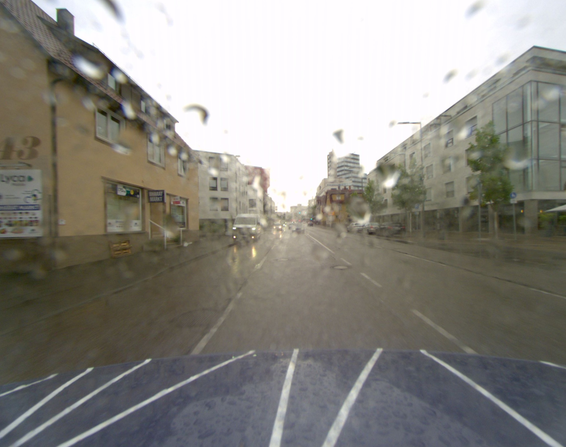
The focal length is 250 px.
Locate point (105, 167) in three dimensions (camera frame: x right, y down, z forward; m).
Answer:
(-7.55, -2.37, 11.05)

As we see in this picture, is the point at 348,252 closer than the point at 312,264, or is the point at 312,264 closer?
the point at 312,264

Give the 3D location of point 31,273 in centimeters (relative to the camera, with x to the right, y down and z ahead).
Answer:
(-812, 162, 850)

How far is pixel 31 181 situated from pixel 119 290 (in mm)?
5126

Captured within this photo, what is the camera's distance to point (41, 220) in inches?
337

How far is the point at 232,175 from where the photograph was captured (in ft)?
117

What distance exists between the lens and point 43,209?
8567 mm

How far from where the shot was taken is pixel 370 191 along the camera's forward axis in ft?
135

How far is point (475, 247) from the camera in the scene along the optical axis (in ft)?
45.0

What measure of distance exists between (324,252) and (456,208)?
2463 centimetres

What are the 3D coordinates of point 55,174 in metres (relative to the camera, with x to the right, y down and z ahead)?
(-7.62, -1.65, 8.81)

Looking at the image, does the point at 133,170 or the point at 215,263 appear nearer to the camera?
the point at 215,263

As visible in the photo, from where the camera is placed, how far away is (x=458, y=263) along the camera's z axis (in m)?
9.13

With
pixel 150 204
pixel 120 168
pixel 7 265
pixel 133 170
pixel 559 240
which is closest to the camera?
pixel 7 265

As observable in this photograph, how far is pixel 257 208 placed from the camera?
211ft

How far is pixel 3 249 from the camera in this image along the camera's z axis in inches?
334

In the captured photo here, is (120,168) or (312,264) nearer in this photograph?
(312,264)

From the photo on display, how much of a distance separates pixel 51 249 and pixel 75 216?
4.73 feet

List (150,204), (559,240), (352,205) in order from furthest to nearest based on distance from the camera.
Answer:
(352,205), (559,240), (150,204)

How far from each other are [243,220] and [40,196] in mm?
14750

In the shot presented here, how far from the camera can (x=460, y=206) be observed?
2661 centimetres

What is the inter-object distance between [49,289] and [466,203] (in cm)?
3238

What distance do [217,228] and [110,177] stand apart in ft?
62.5
